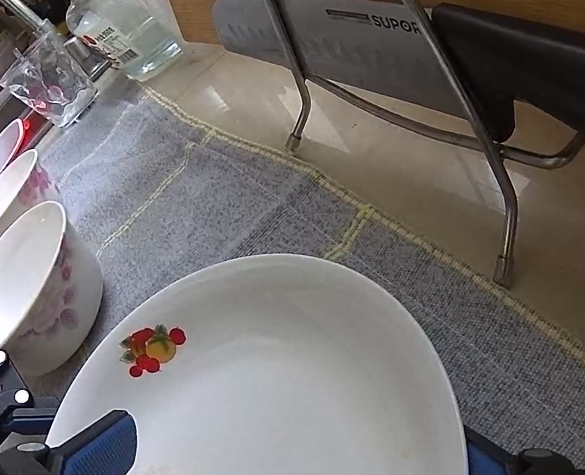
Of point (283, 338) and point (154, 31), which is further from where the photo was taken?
point (154, 31)

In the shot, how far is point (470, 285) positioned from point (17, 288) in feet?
0.860

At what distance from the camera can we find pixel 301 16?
201mm

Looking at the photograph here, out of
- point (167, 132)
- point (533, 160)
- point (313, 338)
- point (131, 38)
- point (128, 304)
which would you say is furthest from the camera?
point (131, 38)

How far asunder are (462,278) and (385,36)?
92 millimetres

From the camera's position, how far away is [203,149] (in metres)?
0.328

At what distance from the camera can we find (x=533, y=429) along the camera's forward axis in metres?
0.138

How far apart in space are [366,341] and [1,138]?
2.624 feet

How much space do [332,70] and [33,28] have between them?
68.6 centimetres

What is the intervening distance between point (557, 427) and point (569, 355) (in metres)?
0.024

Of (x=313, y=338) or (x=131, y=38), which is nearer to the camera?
(x=313, y=338)

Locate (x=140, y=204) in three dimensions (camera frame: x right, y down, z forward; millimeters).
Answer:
(-102, -24, 336)

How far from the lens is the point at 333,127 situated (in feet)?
0.904

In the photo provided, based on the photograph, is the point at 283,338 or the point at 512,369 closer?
the point at 512,369

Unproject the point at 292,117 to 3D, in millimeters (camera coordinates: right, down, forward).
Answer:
(0, -72, 302)

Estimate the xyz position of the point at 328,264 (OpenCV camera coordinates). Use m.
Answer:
(0.011, 0.008, 0.161)

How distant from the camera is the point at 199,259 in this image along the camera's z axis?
269 millimetres

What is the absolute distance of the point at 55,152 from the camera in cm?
50.7

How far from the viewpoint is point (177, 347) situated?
0.621 feet

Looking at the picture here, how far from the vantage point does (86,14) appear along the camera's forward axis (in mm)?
434

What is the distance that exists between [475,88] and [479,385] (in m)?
0.095

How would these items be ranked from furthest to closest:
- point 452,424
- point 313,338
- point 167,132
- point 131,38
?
point 131,38 > point 167,132 > point 313,338 > point 452,424

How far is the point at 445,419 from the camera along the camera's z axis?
0.114m
